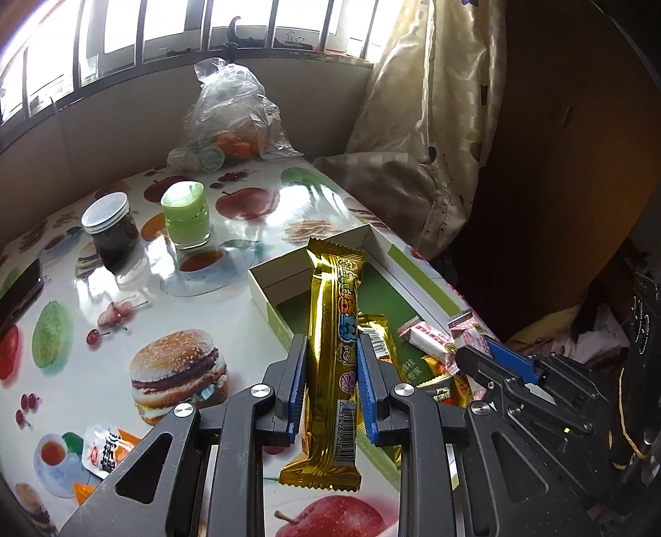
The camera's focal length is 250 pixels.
At which pixel can you see a long gold snack bar, and how far away, in millimeters?
<333, 330>, 111 mm
Give a pixel on a pale green jar, and its distance along the optical axis in millimeters.
<187, 217>, 232 mm
Let me know the depth of the counter near <256, 231>. [millimeters] No need to be exact. Digits only.
298
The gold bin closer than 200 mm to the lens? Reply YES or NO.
No gold bin in this image.
